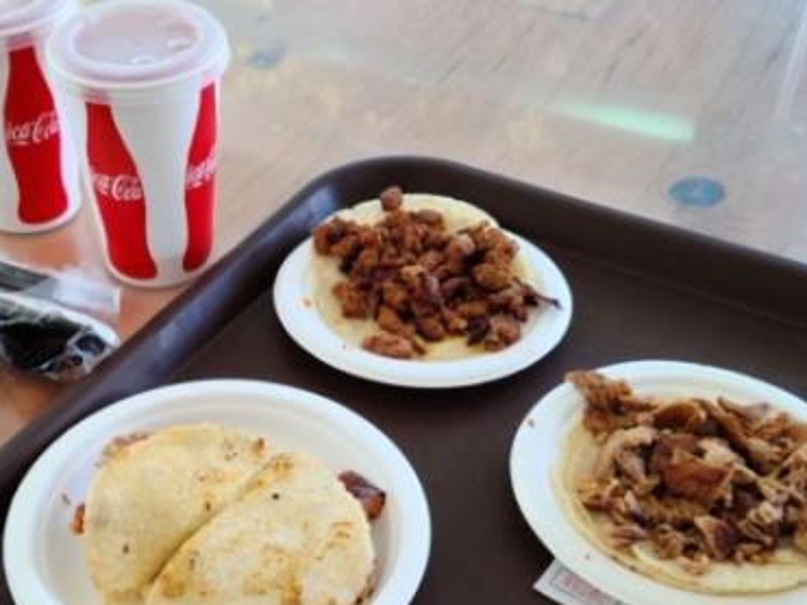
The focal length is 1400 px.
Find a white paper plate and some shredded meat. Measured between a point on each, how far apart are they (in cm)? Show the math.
White paper plate: at (251, 412), depth ~ 58.3 cm
Shredded meat: at (712, 477), depth ~ 53.4 cm
Offset in the image plane ~ 17.8 cm
Depth offset = 58.3 - 53.4 = 4.9 cm
Distance = sqrt(offset in the image plane**2 + depth offset**2) = sqrt(17.8**2 + 4.9**2) = 18.5 cm
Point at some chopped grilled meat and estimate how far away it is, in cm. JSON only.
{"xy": [427, 279], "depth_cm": 62.4}
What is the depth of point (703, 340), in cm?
62.4
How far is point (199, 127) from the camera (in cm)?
61.5
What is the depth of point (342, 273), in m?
0.651
